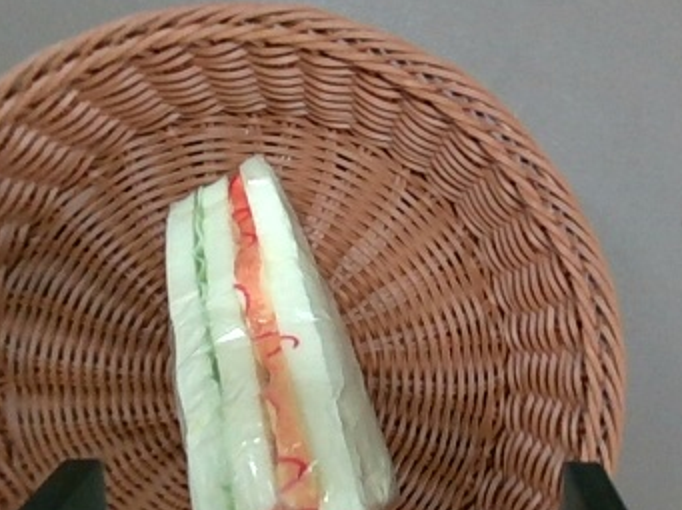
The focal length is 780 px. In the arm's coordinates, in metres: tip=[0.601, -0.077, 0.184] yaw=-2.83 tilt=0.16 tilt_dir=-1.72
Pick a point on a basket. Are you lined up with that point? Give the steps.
Basket: at (7, 327)
Going straight down, the gripper lands at: (339, 388)
Offset right in the picture ≈ -0.140 m
Offset up in the picture ≈ 0.008 m
Picture right, in the arm's axes = (cos(yaw), sin(yaw)) = (cos(-2.83), sin(-2.83)) = (-0.952, -0.307)
Picture up, in the arm's axes = (-sin(yaw), cos(yaw)) = (0.307, -0.952)
Move = offset right × picture right + offset up × picture up = -0.140 × (-0.952, -0.307) + 0.008 × (0.307, -0.952) = (0.136, 0.035) m
New position = tip + move = (0.601, -0.077) + (0.136, 0.035) = (0.737, -0.042) m
Length of the move = √(0.136² + 0.035²) = 0.140 m
Lined up (within 0.02 m)? 0.140 ≥ 0.02, so no
